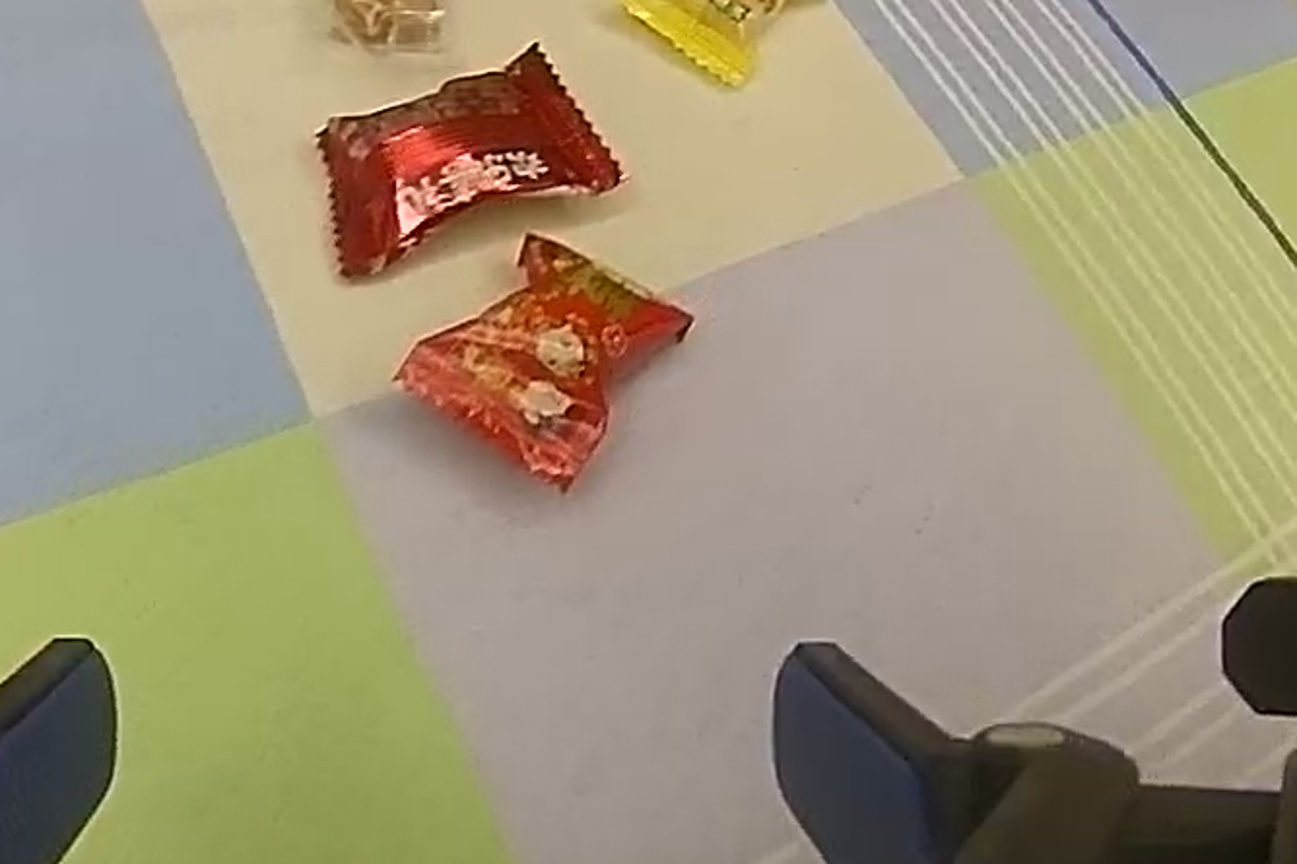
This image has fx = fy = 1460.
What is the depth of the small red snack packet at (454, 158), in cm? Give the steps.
Actual span ≈ 4.9 cm
Edge pixels: (333, 202), (582, 113)
Span in the image = √((582 - 333)² + (202 - 113)²) = 264 px
Distance from the camera = focal length · actual span / span in the image = 1460 · 4.9 / 264 = 27.1 cm
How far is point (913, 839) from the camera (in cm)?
10.1
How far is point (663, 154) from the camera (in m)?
0.287
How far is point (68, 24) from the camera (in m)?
0.288
